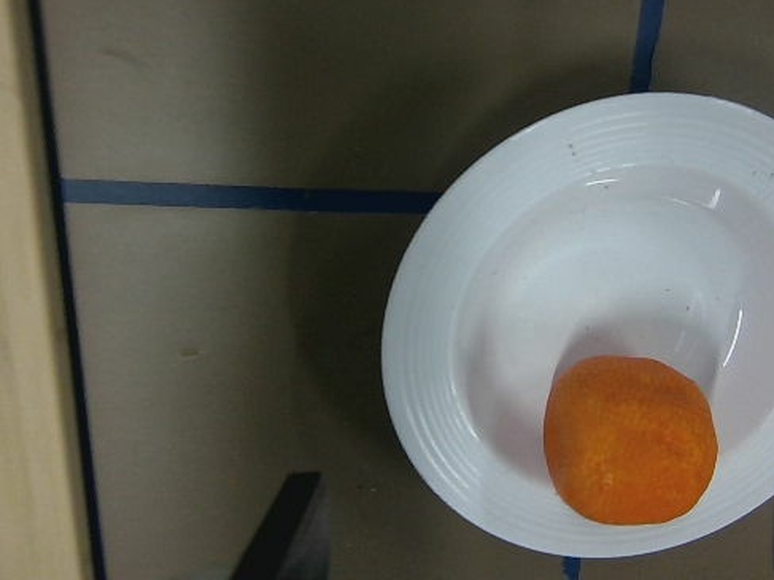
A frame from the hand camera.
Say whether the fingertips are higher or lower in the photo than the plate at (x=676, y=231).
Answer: The fingertips are lower in the photo.
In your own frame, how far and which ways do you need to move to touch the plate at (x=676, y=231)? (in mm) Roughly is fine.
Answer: Should be 70 millimeters to the right, 36 millimeters up and 175 millimeters forward.
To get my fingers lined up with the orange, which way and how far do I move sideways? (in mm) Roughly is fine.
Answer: That's 44 millimeters to the right.
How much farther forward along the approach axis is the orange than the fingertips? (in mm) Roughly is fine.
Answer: 132 millimeters along the approach axis.
